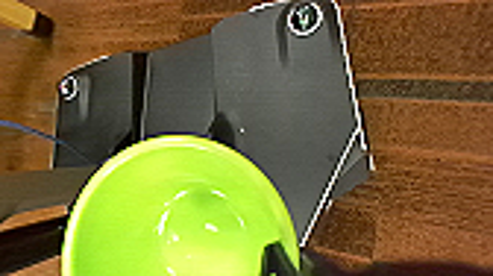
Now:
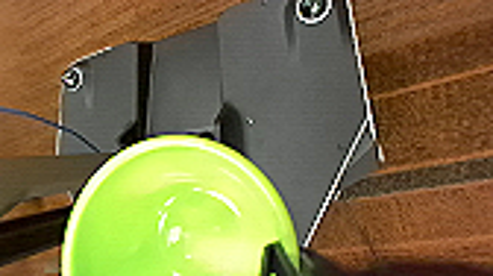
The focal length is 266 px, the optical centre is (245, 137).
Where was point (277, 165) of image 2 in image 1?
hidden
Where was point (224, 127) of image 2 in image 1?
hidden
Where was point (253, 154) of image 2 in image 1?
hidden
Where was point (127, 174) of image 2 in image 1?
on the gripper
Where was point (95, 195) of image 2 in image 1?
on the gripper
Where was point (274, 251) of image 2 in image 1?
on the gripper
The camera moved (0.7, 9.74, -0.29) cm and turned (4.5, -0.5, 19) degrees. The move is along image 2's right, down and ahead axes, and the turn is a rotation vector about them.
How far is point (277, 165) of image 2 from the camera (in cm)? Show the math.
In image 1: hidden, so can't triangulate
Estimated depth ~ 41.6 cm
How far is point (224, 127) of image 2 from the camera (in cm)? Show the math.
In image 1: hidden, so can't triangulate
Estimated depth ~ 43.3 cm
